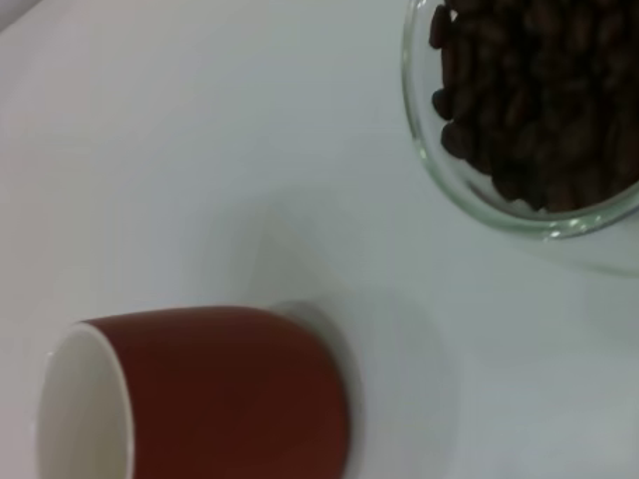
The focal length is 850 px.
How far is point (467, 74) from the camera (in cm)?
19.0
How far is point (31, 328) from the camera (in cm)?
53.6
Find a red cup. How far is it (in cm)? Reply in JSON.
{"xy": [194, 423], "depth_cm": 27.6}
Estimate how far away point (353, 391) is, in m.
0.33
